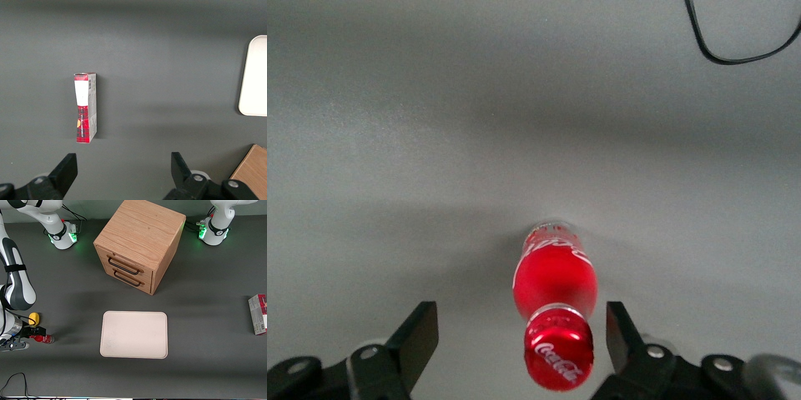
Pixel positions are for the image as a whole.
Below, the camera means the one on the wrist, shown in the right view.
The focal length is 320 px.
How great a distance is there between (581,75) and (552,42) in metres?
0.039

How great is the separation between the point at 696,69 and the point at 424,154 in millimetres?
256

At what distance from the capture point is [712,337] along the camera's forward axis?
1.000 feet

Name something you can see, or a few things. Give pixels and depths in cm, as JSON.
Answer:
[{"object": "coke bottle", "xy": [554, 321], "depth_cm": 12.8}]

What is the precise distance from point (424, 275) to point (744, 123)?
32.6cm

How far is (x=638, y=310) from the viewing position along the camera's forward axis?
0.994 feet

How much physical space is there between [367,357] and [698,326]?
0.300 meters

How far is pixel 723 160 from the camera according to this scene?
291 mm

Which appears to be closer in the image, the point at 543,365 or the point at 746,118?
the point at 543,365

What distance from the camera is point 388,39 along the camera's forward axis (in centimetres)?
28.4

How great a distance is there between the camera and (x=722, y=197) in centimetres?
29.4

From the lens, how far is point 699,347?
0.306 m

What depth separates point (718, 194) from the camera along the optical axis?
11.56 inches

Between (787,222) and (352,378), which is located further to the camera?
(787,222)

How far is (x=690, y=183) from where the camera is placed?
0.961ft

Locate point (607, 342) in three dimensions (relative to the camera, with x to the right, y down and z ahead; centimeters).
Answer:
(3.0, 6.1, 13.6)

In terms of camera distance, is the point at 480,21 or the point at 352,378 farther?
the point at 480,21

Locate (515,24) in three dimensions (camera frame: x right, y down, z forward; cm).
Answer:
(-2.0, -15.7, 28.2)
